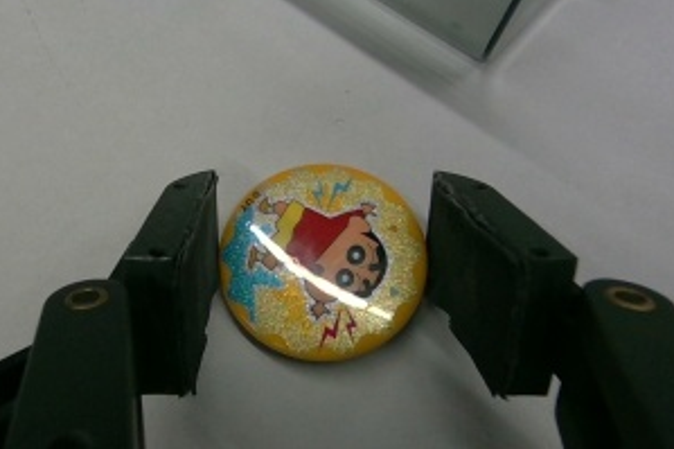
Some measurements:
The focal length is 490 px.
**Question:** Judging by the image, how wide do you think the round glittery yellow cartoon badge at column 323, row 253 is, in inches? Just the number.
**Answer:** 1.4

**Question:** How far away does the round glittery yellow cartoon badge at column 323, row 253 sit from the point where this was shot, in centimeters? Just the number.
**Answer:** 8.7

